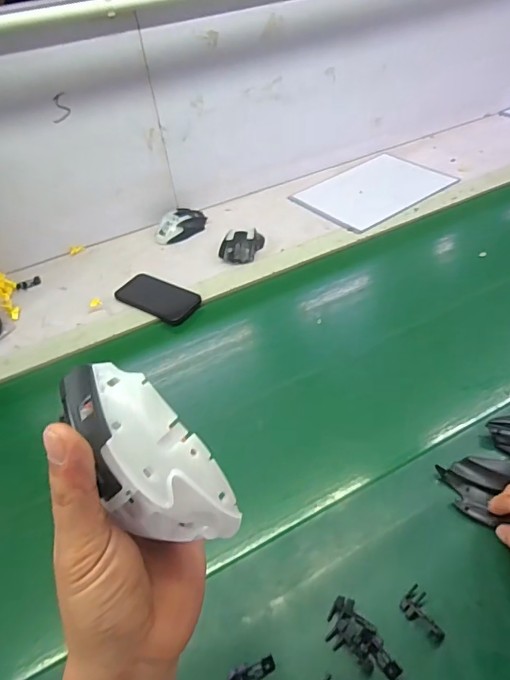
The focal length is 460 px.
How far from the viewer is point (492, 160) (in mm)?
1020

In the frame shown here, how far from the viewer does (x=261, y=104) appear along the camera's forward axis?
91.5 centimetres

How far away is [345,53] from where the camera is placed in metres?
0.919

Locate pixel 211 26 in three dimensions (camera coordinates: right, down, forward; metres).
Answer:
(-0.075, -0.536, 0.780)

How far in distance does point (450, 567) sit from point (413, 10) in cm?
102.4

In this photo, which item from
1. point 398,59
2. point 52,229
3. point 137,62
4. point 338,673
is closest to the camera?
point 338,673

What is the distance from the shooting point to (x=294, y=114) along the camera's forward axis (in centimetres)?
96.1

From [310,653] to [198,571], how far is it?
231mm

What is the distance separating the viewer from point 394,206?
36.50 inches

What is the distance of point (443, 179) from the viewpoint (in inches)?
38.68

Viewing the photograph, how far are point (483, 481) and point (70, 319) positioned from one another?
64.8 cm

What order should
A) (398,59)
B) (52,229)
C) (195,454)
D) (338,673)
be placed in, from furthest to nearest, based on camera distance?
(398,59)
(52,229)
(338,673)
(195,454)

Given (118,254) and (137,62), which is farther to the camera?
(118,254)

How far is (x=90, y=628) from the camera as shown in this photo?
0.222 meters

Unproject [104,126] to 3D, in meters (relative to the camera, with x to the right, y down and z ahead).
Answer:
(-0.265, -0.375, 0.807)

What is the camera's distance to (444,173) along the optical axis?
1.006 meters

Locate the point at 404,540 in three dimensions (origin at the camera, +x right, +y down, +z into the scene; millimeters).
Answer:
(157, 211, 493)

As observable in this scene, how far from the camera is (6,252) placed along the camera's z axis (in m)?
0.848

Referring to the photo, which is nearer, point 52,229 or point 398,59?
point 52,229

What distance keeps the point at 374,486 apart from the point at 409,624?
0.450 feet

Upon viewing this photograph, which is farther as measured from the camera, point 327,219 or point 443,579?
point 327,219

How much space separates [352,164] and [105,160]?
1.887 ft

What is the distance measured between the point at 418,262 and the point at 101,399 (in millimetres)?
700
